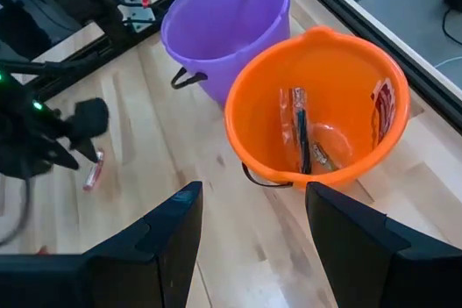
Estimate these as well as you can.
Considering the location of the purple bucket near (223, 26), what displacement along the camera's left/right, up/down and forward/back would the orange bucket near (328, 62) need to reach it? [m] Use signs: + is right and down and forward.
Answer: (-0.122, -0.106, +0.155)
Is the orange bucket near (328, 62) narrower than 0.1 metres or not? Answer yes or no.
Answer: no
